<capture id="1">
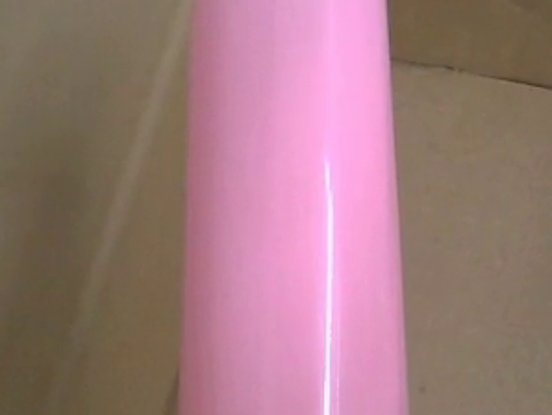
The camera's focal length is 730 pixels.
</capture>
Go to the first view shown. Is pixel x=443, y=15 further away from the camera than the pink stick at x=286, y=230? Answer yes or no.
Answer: yes
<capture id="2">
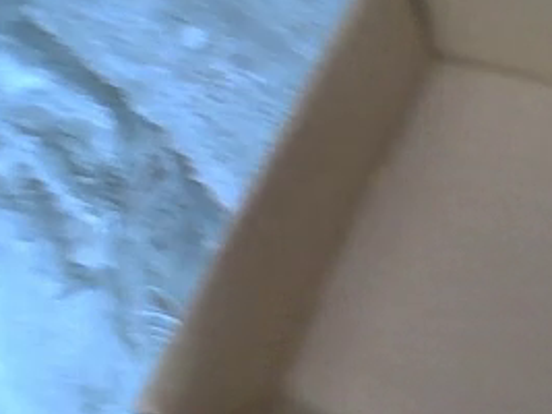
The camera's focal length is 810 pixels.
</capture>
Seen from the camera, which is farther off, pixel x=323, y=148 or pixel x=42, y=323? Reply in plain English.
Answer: Ranking pixel x=323, y=148 and pixel x=42, y=323 by depth, the farther comes out as pixel x=42, y=323.
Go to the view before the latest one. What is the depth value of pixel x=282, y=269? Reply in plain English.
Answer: The camera sees pixel x=282, y=269 at a depth of 74 mm.
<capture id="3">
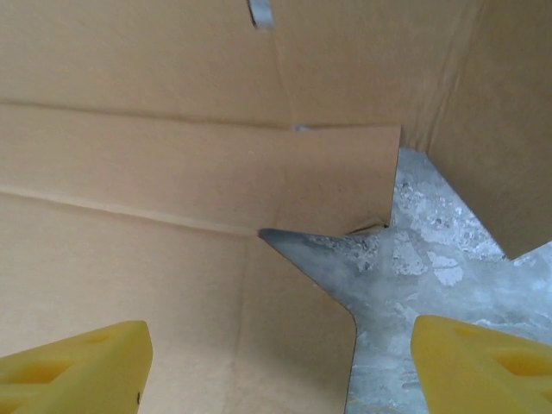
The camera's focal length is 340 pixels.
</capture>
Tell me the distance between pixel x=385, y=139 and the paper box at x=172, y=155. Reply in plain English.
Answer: The segment joining pixel x=385, y=139 and the paper box at x=172, y=155 has a length of 108 mm.
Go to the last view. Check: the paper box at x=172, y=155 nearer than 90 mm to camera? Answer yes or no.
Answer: no
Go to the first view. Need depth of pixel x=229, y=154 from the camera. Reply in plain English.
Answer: Pixel x=229, y=154 sits 79 mm from the camera.
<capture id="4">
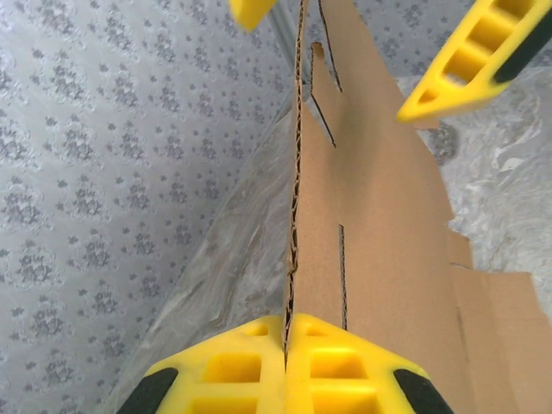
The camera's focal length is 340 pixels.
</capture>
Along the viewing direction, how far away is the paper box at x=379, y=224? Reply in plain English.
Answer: The paper box at x=379, y=224 lies at roughly 240 mm from the camera.
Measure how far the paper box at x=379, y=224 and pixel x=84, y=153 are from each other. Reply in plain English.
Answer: The real-world distance between the paper box at x=379, y=224 and pixel x=84, y=153 is approximately 464 mm.
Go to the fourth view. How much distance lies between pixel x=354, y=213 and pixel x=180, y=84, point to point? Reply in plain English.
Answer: The Euclidean distance from pixel x=354, y=213 to pixel x=180, y=84 measures 538 mm.
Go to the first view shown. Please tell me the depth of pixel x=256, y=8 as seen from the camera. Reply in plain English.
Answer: The z-distance from the camera to pixel x=256, y=8 is 82 mm.
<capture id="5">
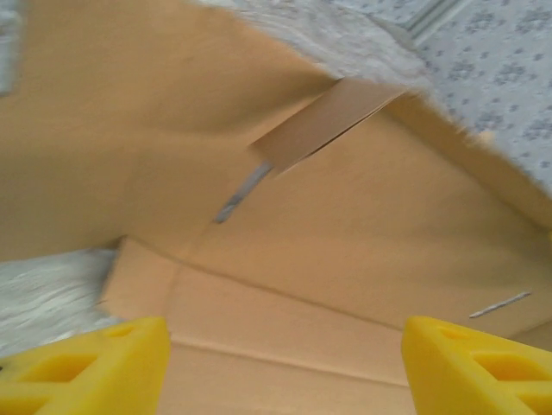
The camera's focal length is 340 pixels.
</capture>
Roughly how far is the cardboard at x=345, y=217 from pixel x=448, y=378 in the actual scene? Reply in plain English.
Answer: Measured in 3D, the distance from the cardboard at x=345, y=217 to pixel x=448, y=378 is 155 mm.
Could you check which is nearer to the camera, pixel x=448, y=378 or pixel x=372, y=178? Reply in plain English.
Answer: Looking at pixel x=448, y=378 and pixel x=372, y=178, the camera sits closer to pixel x=448, y=378.
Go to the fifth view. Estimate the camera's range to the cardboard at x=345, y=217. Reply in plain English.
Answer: Judging by eye, the cardboard at x=345, y=217 is 221 mm from the camera.
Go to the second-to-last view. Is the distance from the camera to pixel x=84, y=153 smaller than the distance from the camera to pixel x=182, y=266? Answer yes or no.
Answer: yes
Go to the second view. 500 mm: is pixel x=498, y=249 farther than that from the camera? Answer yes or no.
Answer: no
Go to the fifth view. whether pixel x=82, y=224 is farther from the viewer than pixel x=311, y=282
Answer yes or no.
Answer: no
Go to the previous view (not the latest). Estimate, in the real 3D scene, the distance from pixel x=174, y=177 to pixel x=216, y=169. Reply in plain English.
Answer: Between pixel x=174, y=177 and pixel x=216, y=169, the distance is 108 mm.
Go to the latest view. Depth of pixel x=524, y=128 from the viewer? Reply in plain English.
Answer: The camera is separated from pixel x=524, y=128 by 608 mm.
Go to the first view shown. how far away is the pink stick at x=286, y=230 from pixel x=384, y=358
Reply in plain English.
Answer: From pixel x=384, y=358 to the pink stick at x=286, y=230 it is 17 mm.
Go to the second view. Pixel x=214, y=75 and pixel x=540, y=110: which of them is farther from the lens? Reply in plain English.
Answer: Between pixel x=214, y=75 and pixel x=540, y=110, the greater distance from the camera belongs to pixel x=214, y=75.
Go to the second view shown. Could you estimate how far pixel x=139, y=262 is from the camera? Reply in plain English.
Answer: Pixel x=139, y=262 is at a depth of 292 mm.
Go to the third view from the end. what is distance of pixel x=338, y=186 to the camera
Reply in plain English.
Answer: The range from the camera to pixel x=338, y=186 is 159 mm.
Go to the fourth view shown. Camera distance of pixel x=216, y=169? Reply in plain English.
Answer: Measured from the camera, pixel x=216, y=169 is 732 mm away.
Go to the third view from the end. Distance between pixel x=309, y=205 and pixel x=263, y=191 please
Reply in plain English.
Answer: Straight-line distance, pixel x=309, y=205 to pixel x=263, y=191: 24 mm.
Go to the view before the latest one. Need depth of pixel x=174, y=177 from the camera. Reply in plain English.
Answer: Relative to the camera, pixel x=174, y=177 sits at a depth of 648 mm.
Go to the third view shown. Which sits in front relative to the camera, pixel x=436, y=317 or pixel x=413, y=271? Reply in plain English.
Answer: Of pixel x=436, y=317 and pixel x=413, y=271, the one in front from the camera's view is pixel x=436, y=317.
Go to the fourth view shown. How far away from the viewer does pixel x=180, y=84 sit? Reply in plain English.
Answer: Measured from the camera, pixel x=180, y=84 is 632 mm away.
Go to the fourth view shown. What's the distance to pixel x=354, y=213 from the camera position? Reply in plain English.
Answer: The picture puts pixel x=354, y=213 at a depth of 206 mm.
